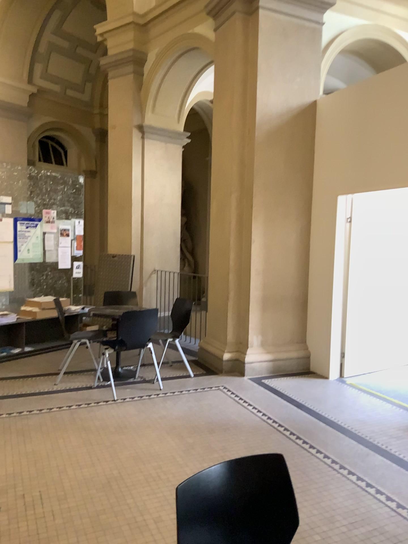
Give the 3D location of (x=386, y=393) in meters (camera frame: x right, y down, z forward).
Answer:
(1.73, 1.16, 4.28)

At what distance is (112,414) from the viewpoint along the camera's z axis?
3748 millimetres

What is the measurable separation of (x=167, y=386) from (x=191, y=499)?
3286 millimetres

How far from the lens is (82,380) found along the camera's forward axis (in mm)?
4551

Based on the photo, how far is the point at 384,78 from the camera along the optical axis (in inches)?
166

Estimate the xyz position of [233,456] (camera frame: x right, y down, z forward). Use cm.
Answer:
(20, 129, 313)

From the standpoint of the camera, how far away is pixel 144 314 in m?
4.22

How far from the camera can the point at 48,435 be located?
3.33 metres

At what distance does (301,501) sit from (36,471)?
1624 millimetres

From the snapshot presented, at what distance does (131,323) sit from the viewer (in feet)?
13.8

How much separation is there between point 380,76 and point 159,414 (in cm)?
371

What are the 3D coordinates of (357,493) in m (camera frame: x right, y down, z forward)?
(0.90, 1.32, 2.67)

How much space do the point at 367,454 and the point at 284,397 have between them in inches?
46.9

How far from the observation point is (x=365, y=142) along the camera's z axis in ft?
14.6

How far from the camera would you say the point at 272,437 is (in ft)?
11.2

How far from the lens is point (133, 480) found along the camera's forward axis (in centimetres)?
275
